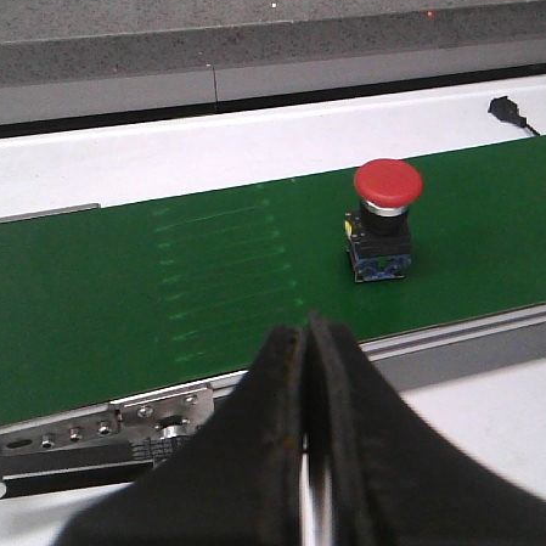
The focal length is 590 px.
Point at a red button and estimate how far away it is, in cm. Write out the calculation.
Location: (384, 181)
Endpoints: (355, 183), (422, 183)
Size in pixels = 422 − 355 = 67 px
Physical size ≈ 3.6 cm
Distance = focal length × physical size / size in pixels = 590 × 3.6 / 67 = 31.7 cm
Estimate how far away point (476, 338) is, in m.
0.372
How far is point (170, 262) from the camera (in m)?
0.382
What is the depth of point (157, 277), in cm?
37.3
